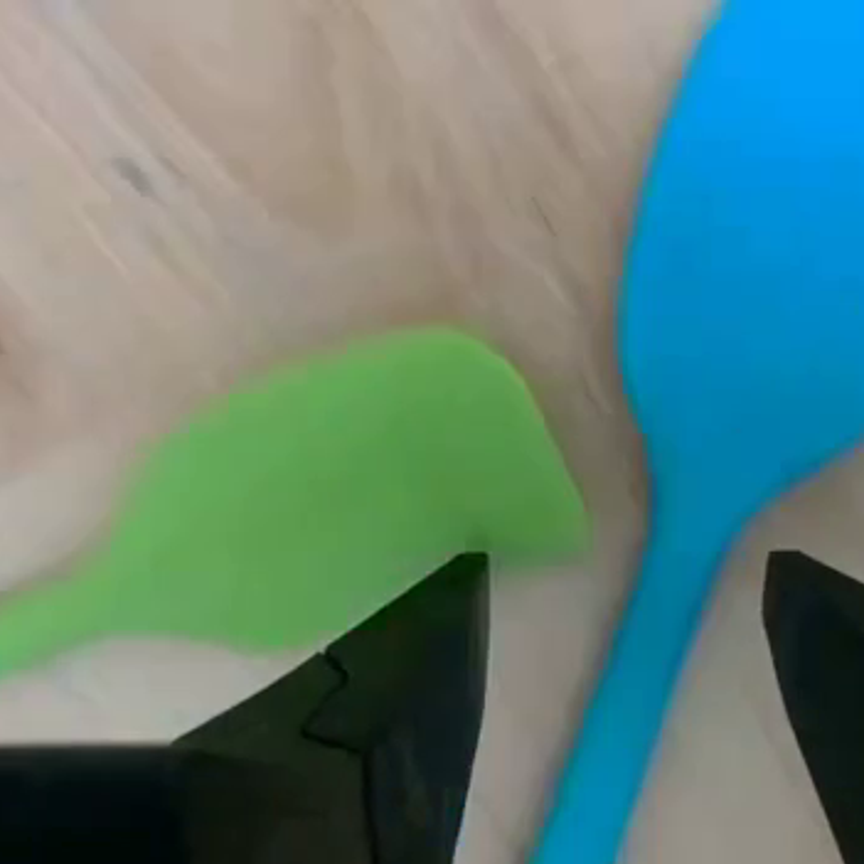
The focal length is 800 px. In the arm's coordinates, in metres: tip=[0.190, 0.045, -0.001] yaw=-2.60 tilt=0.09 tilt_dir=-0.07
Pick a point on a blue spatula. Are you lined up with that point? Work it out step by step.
Blue spatula: pixel (791, 294)
Where the gripper would land: (624, 565)
Error right in the picture ≈ 0.020 m
Error up in the picture ≈ 0.039 m
Picture right, in the arm's axes = (cos(yaw), sin(yaw)) = (cos(-2.60), sin(-2.60)) = (-0.857, -0.516)
Picture up, in the arm's axes = (-sin(yaw), cos(yaw)) = (0.516, -0.857)
Move = error right × picture right + error up × picture up = 0.020 × (-0.857, -0.516) + 0.039 × (0.516, -0.857) = (0.003, -0.044) m
Goal = tip + move = (0.190, 0.045) + (0.003, -0.044) = (0.193, 0.001) m
Length of the move = √(0.003² + (-0.044)²) = 0.044 m
Lined up (within 0.02 m)? 0.044 ≥ 0.02, so no
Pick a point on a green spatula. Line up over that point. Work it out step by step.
Green spatula: pixel (323, 532)
Where the gripper would land: (624, 565)
Error right in the picture ≈ -0.043 m
Error up in the picture ≈ 0.005 m
Picture right, in the arm's axes = (cos(yaw), sin(yaw)) = (cos(-2.60), sin(-2.60)) = (-0.857, -0.516)
Picture up, in the arm's axes = (-sin(yaw), cos(yaw)) = (0.516, -0.857)
Move = error right × picture right + error up × picture up = -0.043 × (-0.857, -0.516) + 0.005 × (0.516, -0.857) = (0.039, 0.018) m
Goal = tip + move = (0.190, 0.045) + (0.039, 0.018) = (0.229, 0.063) m
Length of the move = √(0.039² + 0.018²) = 0.043 m
Already lined up (within 0.02 m)? 0.043 ≥ 0.02, so no
